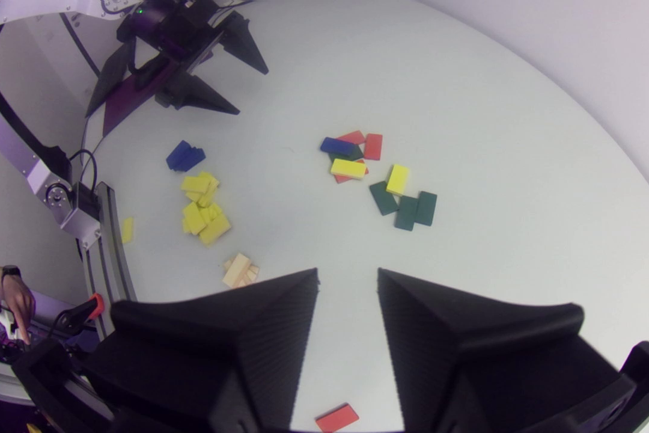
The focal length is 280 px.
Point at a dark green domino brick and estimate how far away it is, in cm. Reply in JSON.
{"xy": [384, 197], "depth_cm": 33.3}
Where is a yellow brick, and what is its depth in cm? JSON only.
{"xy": [350, 169], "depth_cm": 34.5}
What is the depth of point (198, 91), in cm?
25.7
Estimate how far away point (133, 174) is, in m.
0.386
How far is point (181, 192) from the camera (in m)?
0.360
